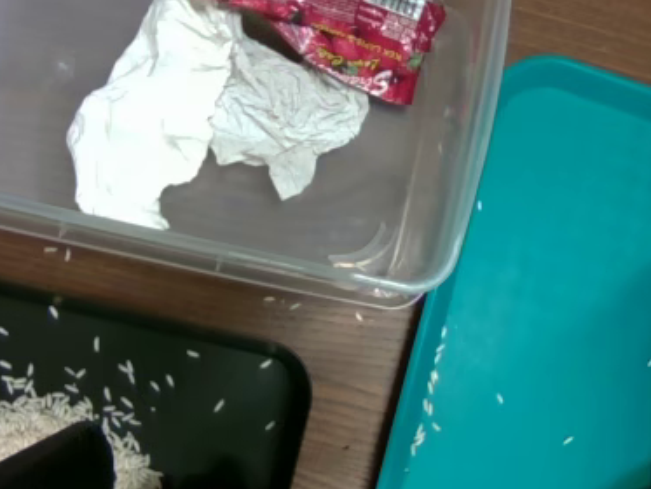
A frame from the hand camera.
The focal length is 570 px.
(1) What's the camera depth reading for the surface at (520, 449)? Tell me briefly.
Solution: It's roughly 0.31 metres from the lens.
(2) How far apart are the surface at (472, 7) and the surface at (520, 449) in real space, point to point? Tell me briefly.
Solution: Close to 0.25 metres.
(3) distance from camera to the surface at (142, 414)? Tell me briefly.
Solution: Roughly 0.31 metres.
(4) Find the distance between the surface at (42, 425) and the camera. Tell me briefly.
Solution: Its depth is about 0.31 metres.
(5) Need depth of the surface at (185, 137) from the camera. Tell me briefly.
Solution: Around 0.31 metres.
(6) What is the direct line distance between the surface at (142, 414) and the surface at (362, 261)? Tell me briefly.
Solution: 0.14 metres
